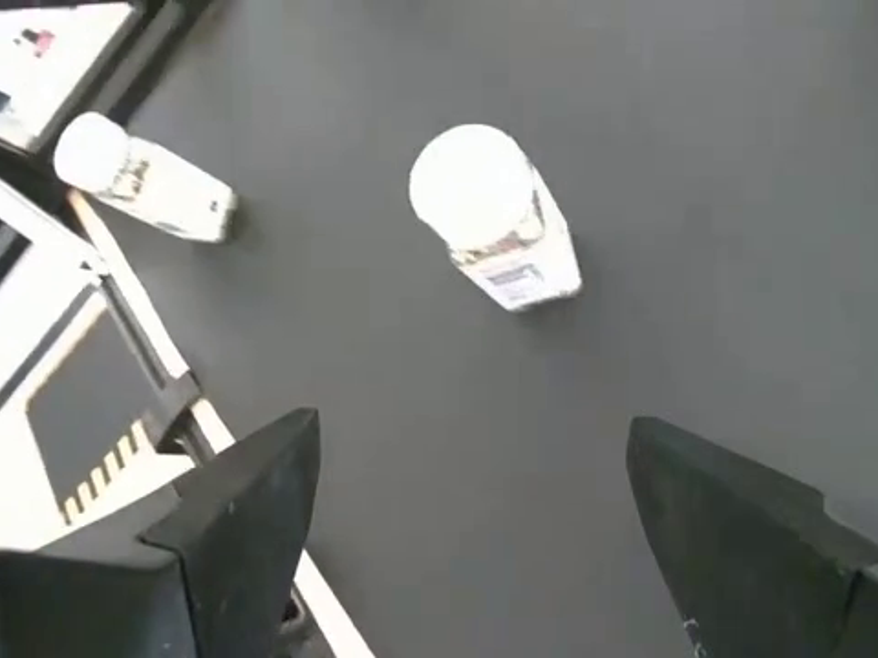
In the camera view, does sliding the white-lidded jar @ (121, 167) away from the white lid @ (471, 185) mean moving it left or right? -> Left.
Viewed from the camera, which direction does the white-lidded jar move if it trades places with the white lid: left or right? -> Right.
